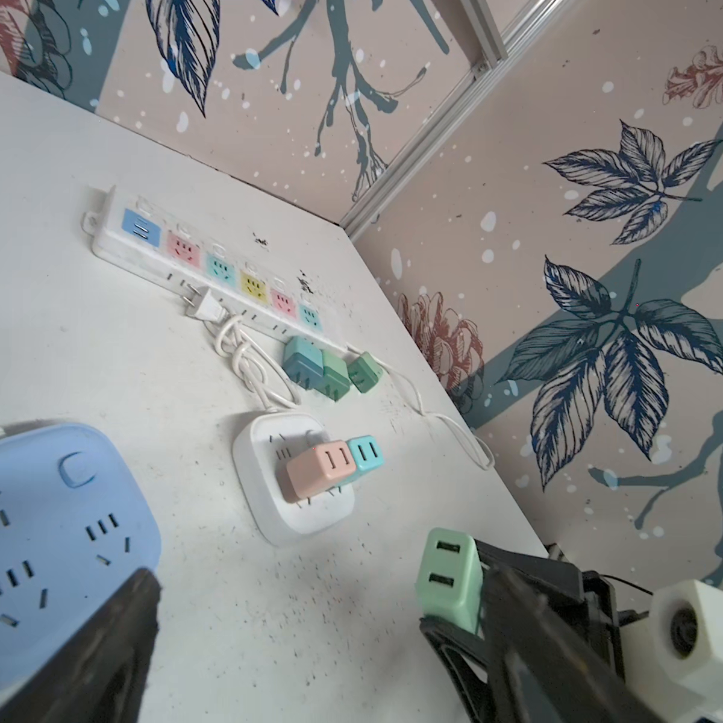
Taking the teal plug at x=368, y=452 as zero, is the gripper's sideways error toward the camera's left or right? Left
If the gripper must move away from the teal plug at x=368, y=452, should it shift right or left in this view? Left
